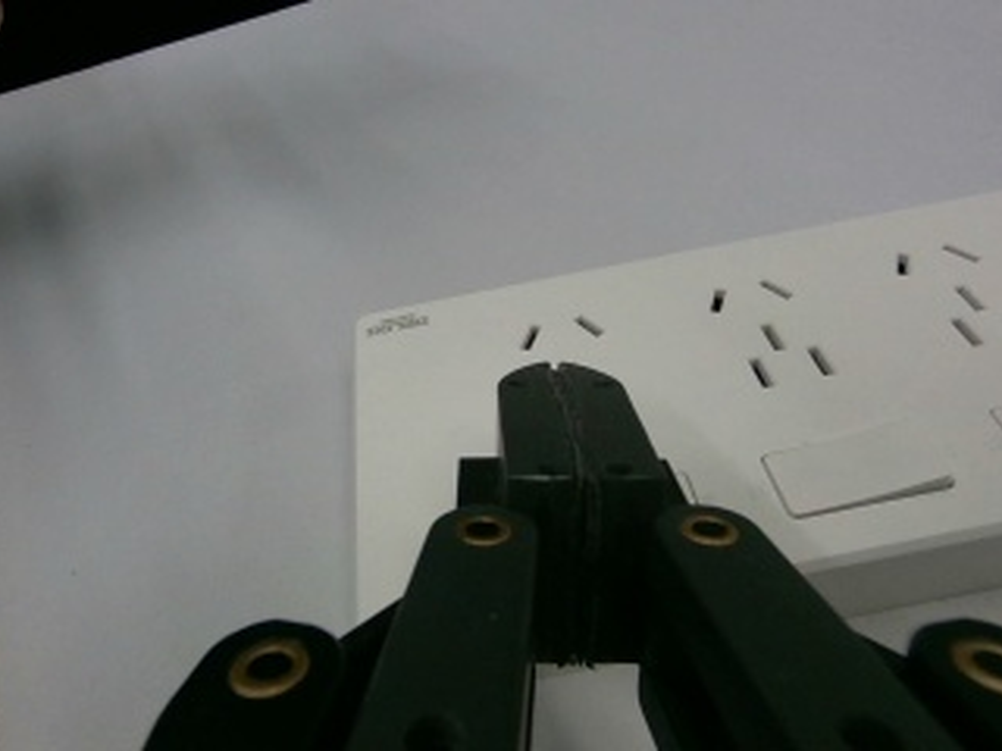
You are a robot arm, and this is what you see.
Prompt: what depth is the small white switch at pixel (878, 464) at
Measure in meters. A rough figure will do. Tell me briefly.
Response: The small white switch at pixel (878, 464) lies at roughly 0.12 meters from the camera.

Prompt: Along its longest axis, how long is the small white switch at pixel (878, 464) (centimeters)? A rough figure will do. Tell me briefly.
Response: Physically, the small white switch at pixel (878, 464) is about 3 centimeters in length.

